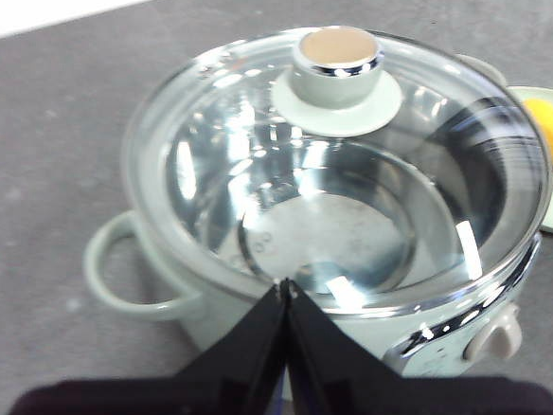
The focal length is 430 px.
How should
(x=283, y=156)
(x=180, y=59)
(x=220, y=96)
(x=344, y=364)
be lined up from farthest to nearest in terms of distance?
(x=180, y=59) > (x=283, y=156) > (x=220, y=96) > (x=344, y=364)

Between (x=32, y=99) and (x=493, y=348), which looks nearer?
(x=493, y=348)

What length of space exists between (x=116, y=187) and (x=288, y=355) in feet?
1.181

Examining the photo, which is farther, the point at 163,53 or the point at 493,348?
the point at 163,53

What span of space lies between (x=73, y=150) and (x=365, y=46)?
37.0 cm

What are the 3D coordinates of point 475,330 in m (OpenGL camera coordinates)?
(0.099, -0.061, -0.213)

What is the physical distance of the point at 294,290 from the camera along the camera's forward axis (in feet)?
0.400

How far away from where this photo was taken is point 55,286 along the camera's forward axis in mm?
361

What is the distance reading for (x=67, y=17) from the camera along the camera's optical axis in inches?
26.04

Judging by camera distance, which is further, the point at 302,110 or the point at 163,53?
the point at 163,53

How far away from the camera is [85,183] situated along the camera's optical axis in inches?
17.20

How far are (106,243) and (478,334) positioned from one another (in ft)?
0.662

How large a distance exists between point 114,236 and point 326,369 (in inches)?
7.56

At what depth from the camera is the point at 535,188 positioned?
230mm

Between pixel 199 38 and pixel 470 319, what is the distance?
0.542m

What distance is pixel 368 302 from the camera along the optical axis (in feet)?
0.624

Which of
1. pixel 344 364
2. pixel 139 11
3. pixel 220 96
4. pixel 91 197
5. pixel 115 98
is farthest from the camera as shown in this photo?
pixel 139 11

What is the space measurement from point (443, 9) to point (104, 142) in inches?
20.14

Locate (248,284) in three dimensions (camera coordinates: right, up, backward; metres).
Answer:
(-0.013, -0.035, -0.193)

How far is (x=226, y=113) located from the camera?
1.062 feet

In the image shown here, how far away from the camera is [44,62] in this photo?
58.8 cm

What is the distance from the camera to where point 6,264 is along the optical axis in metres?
0.376

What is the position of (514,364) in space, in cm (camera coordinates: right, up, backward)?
(16.8, -11.1, -30.2)
